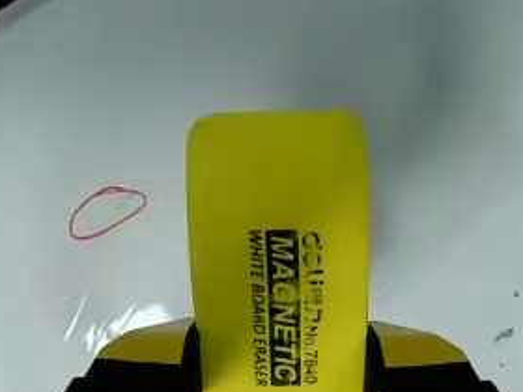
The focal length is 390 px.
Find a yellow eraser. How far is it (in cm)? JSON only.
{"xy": [279, 183], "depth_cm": 9.5}
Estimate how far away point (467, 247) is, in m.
0.209
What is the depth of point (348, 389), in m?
0.088
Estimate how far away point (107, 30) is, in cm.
20.5
